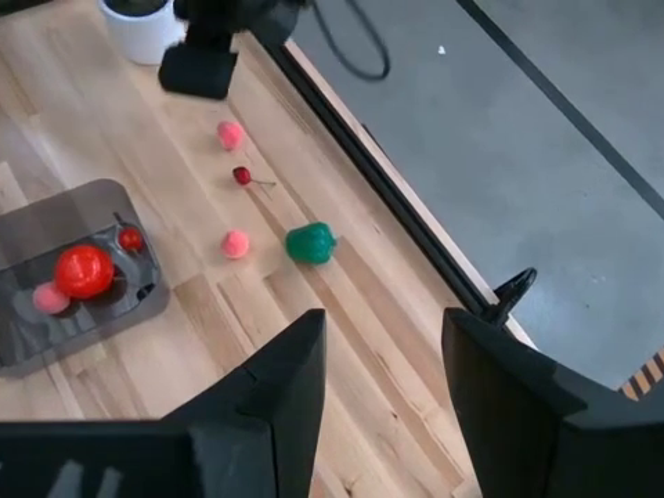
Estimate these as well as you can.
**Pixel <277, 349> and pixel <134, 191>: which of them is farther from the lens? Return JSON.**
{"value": "pixel <134, 191>"}

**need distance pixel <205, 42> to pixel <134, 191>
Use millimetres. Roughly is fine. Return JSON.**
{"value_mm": 214}

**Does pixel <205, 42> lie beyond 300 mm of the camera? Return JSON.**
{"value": true}

